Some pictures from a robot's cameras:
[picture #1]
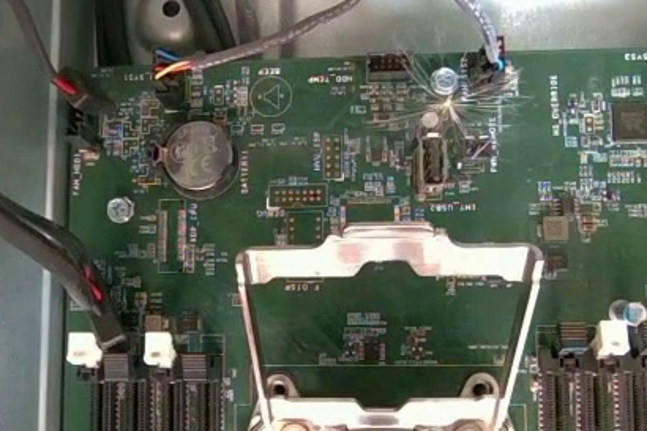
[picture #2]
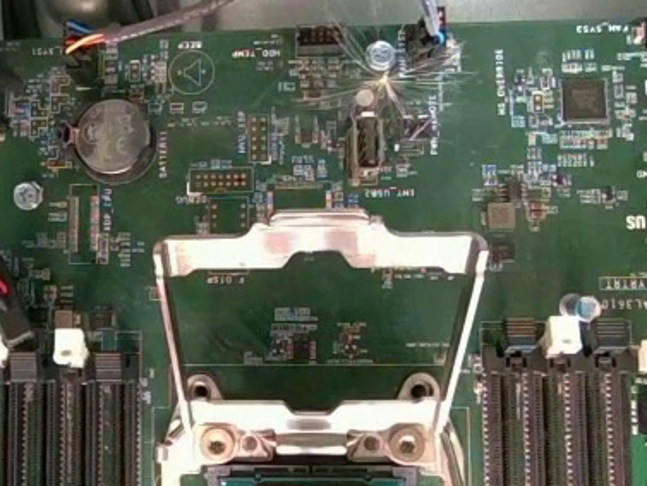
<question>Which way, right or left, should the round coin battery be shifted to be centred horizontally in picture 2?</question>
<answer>right</answer>
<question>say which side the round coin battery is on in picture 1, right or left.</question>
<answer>left</answer>
